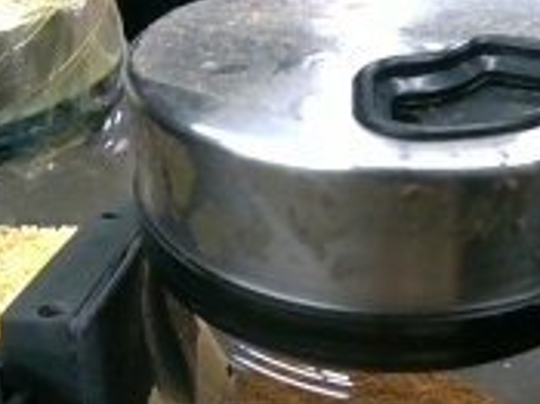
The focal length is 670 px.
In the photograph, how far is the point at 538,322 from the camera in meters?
0.049

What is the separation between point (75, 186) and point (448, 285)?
81 millimetres

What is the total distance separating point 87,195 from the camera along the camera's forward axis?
0.110 meters

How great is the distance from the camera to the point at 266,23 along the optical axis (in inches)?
2.40

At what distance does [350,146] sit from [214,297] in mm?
16

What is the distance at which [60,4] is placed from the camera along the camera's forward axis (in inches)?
3.95

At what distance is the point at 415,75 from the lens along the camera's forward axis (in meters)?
0.050

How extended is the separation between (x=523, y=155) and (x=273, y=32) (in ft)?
0.086

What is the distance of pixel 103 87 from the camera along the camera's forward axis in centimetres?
11.0

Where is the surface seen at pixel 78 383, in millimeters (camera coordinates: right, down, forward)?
(-19, 18, 67)

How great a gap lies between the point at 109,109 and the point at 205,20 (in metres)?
0.055

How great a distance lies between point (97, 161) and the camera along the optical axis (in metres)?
0.113

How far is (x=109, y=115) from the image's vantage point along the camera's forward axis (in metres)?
0.114

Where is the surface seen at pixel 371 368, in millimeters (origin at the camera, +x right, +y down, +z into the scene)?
(8, 12, 49)

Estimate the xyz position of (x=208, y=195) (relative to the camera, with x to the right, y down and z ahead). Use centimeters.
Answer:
(-0.4, 0.0, 4.6)

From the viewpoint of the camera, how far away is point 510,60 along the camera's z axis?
0.052 metres
